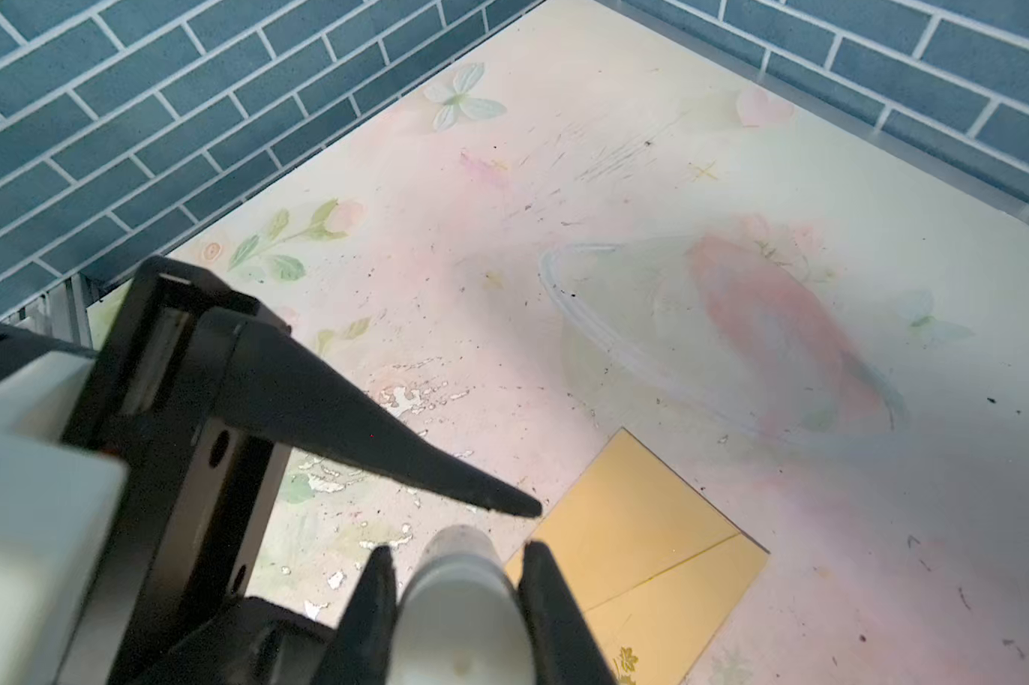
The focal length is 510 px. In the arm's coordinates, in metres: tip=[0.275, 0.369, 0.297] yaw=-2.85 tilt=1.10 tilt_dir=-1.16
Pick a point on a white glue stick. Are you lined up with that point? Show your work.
White glue stick: at (463, 661)
Spot straight below the gripper: (549, 639)
Error right in the image ≈ 0.008 m, after correcting for the viewing angle (in raw pixels, the point is left of the landing spot)
Error up in the image ≈ -0.013 m
Image right, in the arm's axes = (cos(yaw), sin(yaw)) = (cos(-2.85), sin(-2.85)) = (-0.958, -0.287)
Image up, in the arm's axes = (-sin(yaw), cos(yaw)) = (0.287, -0.958)
Move = error right × image right + error up × image up = 0.008 × (-0.958, -0.287) + (-0.013) × (0.287, -0.958) = (-0.011, 0.010) m
Goal = tip + move = (0.275, 0.369) + (-0.011, 0.010) = (0.264, 0.379) m
Distance to move = √((-0.011)² + 0.010²) = 0.015 m
Lined up (within 0.02 m)? 0.015 < 0.02, so yes
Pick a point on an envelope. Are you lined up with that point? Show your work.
Envelope: at (658, 564)
Spot straight below the gripper: (549, 639)
Error right in the image ≈ 0.075 m
Error up in the image ≈ 0.037 m
Image right, in the arm's axes = (cos(yaw), sin(yaw)) = (cos(-2.85), sin(-2.85)) = (-0.958, -0.287)
Image up, in the arm's axes = (-sin(yaw), cos(yaw)) = (0.287, -0.958)
Move = error right × image right + error up × image up = 0.075 × (-0.958, -0.287) + 0.037 × (0.287, -0.958) = (-0.061, -0.057) m
Goal = tip + move = (0.275, 0.369) + (-0.061, -0.057) = (0.214, 0.312) m
Distance to move = √((-0.061)² + (-0.057)²) = 0.083 m
Lined up (within 0.02 m)? 0.083 ≥ 0.02, so no
